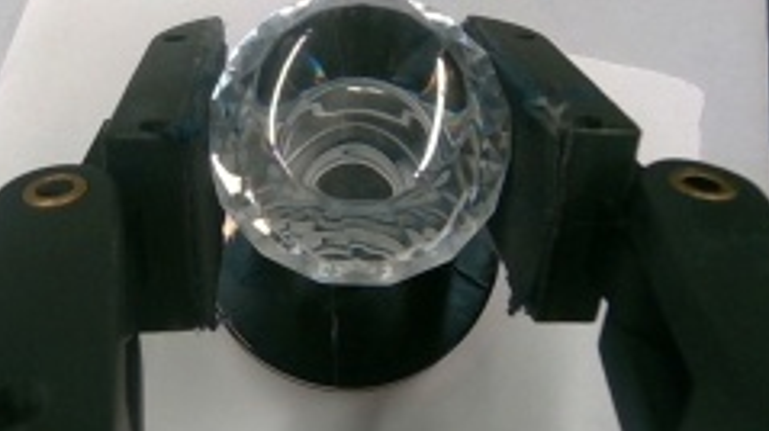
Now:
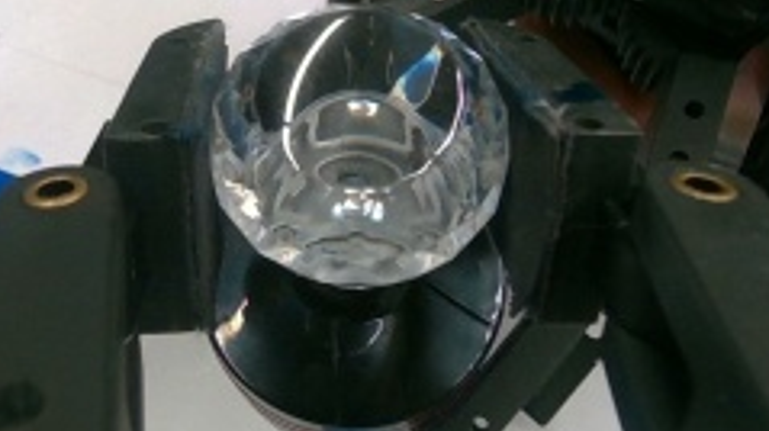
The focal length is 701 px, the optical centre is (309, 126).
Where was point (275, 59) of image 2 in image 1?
moved
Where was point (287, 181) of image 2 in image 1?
moved
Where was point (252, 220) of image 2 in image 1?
moved
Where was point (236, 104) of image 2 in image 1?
moved
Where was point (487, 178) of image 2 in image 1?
moved
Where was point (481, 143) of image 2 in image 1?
moved
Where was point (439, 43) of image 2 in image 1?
moved
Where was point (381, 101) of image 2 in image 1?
moved
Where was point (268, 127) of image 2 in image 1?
moved
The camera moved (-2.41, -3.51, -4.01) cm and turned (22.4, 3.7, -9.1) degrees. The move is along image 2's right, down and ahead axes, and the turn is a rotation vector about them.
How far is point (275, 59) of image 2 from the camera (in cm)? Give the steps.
In image 1: it moved, so can't triangulate
Depth ≈ 9.4 cm
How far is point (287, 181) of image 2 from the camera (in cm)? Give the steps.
In image 1: it moved, so can't triangulate
Depth ≈ 8.8 cm
